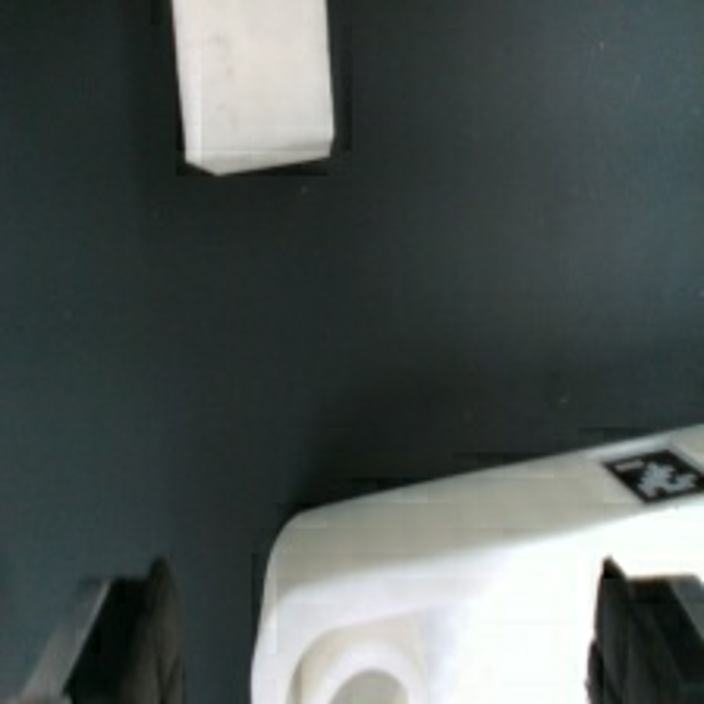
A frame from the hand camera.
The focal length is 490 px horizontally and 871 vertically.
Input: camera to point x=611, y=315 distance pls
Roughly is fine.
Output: approx. 0.14 m
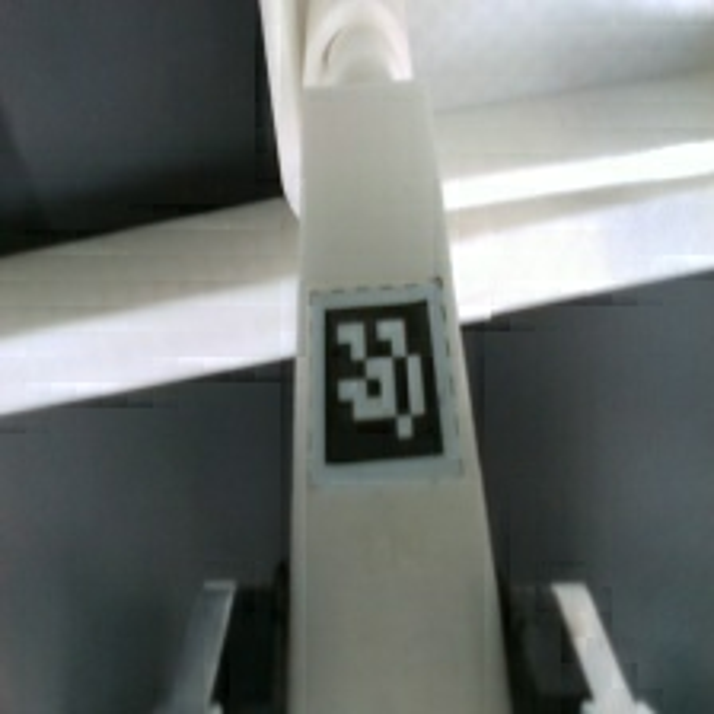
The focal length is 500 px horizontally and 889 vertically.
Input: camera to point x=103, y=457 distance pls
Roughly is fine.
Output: approx. 0.25 m
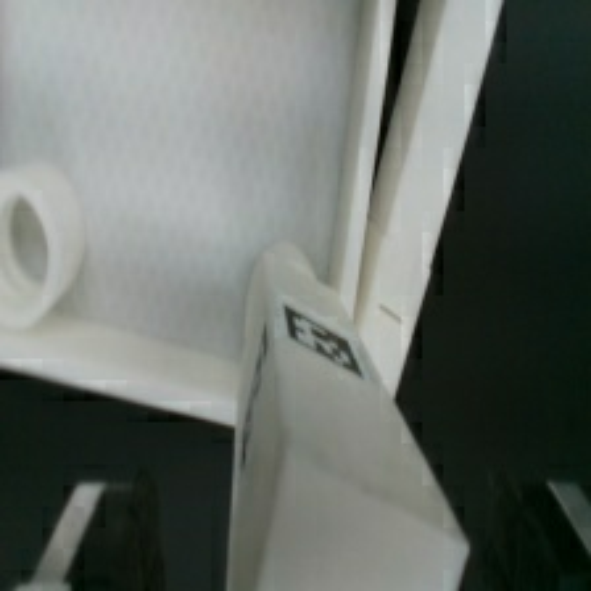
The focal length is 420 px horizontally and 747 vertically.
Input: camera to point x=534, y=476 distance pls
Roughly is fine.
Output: approx. 0.21 m
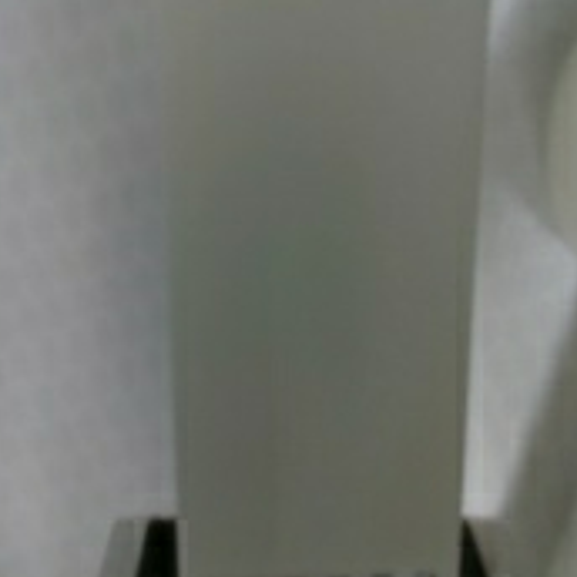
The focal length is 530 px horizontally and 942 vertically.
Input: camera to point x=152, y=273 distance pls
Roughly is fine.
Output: approx. 0.11 m
